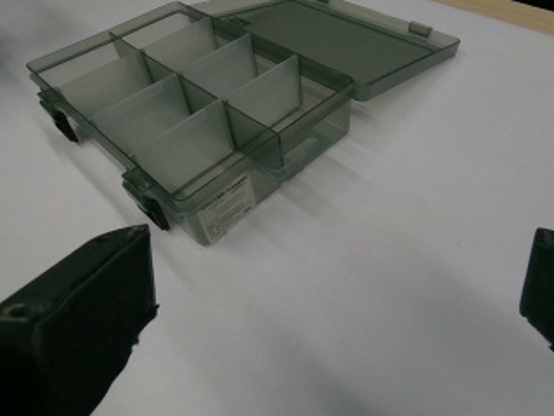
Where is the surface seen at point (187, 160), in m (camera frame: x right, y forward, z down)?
(-0.053, 0.230, -0.029)

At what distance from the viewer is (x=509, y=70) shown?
0.28 m

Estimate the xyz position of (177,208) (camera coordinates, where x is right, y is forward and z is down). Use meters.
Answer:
(-0.048, 0.184, 0.000)

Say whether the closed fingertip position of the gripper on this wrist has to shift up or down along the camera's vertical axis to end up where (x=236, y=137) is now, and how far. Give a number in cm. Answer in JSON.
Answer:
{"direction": "up", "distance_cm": 5.1}

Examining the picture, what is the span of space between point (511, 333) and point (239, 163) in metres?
0.15

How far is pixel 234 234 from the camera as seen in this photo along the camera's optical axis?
21.4 cm

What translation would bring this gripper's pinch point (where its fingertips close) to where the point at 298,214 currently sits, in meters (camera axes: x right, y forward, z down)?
(-0.003, 0.107, -0.003)

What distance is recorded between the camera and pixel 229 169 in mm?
188

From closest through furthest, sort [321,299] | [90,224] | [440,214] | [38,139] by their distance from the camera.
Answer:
[321,299] → [440,214] → [90,224] → [38,139]

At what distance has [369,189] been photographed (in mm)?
224

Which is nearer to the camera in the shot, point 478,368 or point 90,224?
point 478,368

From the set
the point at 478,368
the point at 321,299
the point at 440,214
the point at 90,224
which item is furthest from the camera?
the point at 90,224

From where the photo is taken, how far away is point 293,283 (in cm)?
19.1

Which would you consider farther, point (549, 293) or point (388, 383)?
point (388, 383)

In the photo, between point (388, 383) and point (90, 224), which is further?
point (90, 224)

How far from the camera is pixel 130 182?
201 millimetres

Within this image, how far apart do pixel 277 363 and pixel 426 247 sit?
3.79 inches

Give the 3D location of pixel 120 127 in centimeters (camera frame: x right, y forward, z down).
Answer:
(-9.8, 24.1, -5.0)

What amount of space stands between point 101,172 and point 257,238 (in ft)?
0.41

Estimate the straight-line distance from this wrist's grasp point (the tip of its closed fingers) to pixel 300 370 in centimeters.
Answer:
8.2

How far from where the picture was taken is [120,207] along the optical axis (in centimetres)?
23.8

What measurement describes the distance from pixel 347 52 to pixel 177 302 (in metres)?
0.24

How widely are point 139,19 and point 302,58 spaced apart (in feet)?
0.51

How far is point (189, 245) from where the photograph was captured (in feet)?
0.70

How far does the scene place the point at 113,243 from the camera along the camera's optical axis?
79mm

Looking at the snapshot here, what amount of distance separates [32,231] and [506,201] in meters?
0.28

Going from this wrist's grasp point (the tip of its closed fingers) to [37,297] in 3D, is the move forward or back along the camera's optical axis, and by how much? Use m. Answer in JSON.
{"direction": "back", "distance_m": 0.050}
